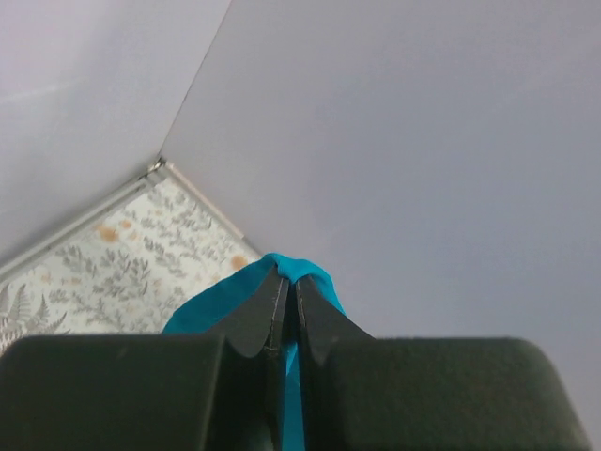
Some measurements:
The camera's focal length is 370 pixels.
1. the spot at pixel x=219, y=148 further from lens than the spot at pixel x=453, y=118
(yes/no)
yes
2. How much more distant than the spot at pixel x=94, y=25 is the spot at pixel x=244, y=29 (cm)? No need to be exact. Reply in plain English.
21 cm more distance.
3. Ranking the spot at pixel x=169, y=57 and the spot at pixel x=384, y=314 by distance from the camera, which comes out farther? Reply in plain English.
The spot at pixel x=384, y=314 is the farther one.
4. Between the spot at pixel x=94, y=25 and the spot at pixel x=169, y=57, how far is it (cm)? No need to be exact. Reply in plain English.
About 17 cm, straight-line.
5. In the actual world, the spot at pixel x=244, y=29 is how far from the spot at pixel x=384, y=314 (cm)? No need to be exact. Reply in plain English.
Looks like 60 cm.
